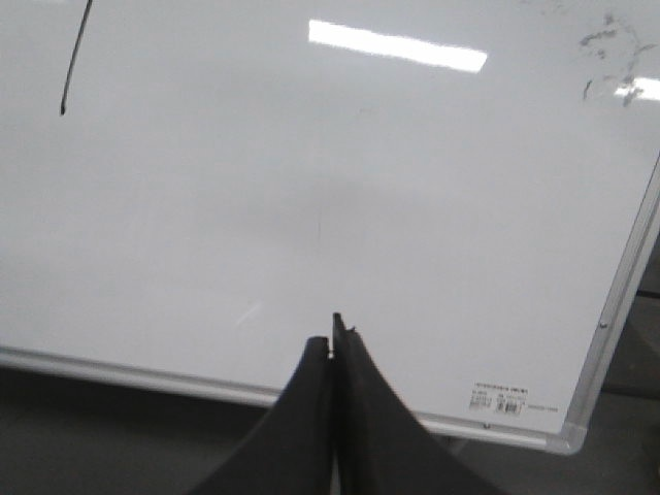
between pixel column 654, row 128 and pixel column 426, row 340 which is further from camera Pixel column 426, row 340.
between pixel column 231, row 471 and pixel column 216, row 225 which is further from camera Pixel column 216, row 225.
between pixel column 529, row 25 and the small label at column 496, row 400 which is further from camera The small label at column 496, row 400.
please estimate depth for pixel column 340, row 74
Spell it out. Fifteen inches.
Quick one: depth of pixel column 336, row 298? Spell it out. Seventeen inches.
